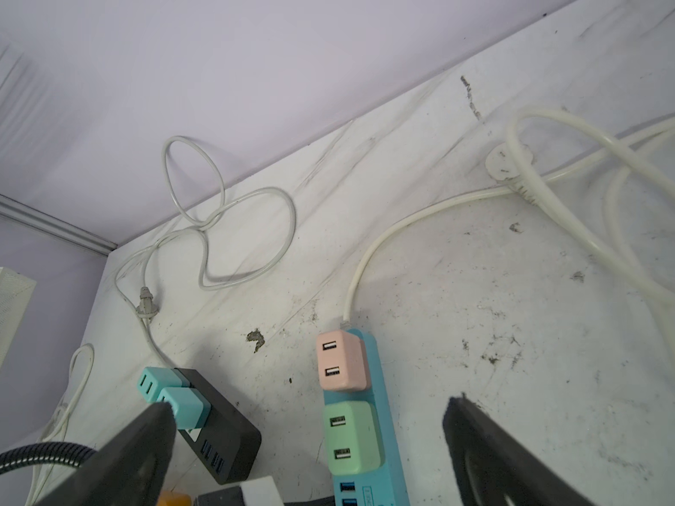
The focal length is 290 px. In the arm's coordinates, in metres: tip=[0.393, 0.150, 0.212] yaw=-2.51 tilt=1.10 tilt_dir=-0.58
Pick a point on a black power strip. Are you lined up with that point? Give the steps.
Black power strip: pixel (228, 441)
Going straight down, the gripper lands at: (441, 420)
Error right in the picture: about -0.205 m
Error up in the picture: about -0.015 m
Picture right, in the arm's axes = (cos(yaw), sin(yaw)) = (cos(-2.51), sin(-2.51)) = (-0.807, -0.590)
Picture up, in the arm's axes = (-sin(yaw), cos(yaw)) = (0.590, -0.807)
Move = error right * picture right + error up * picture up = -0.205 * (-0.807, -0.590) + (-0.015) * (0.590, -0.807) = (0.157, 0.133) m
Target = tip + move = (0.393, 0.150) + (0.157, 0.133) = (0.550, 0.283) m
Distance to move = sqrt(0.157^2 + 0.133^2) = 0.206 m
Lined up (within 0.02 m)? 0.206 >= 0.02, so no
